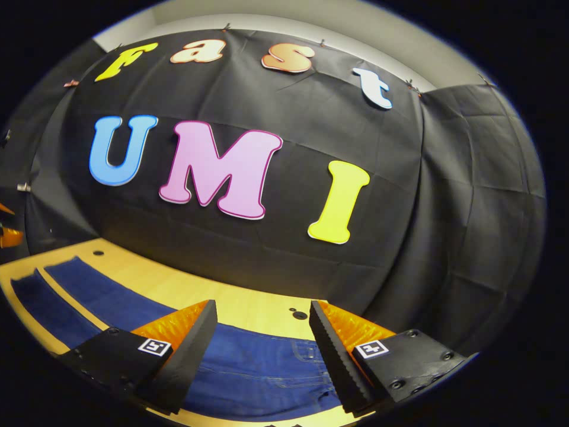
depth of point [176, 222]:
53.3 cm
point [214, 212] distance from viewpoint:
54.3 cm
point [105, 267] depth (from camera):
39.4 cm
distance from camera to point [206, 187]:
52.0 cm
